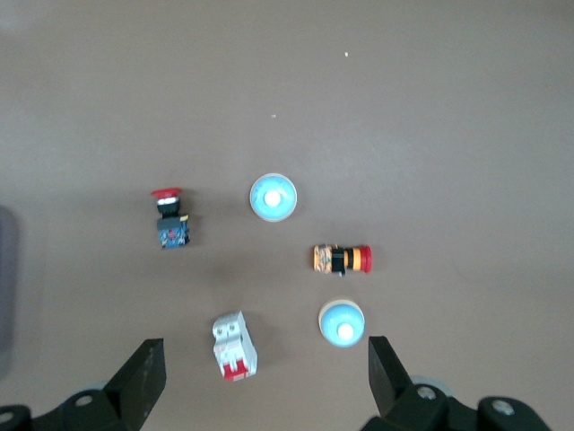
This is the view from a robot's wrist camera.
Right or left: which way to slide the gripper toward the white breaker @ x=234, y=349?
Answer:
Left.
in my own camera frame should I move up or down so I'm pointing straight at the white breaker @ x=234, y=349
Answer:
Down.
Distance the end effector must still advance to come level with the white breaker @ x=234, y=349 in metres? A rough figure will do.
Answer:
0.26 m.
